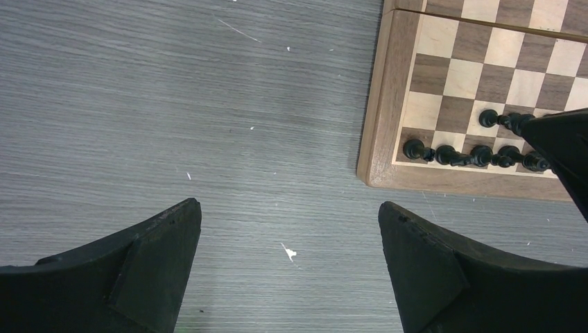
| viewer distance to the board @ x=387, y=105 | 24.5 cm |
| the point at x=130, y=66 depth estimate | 23.5 cm |
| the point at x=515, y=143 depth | 27.1 cm |
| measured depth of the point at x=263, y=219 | 28.2 cm |
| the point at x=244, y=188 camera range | 27.2 cm |
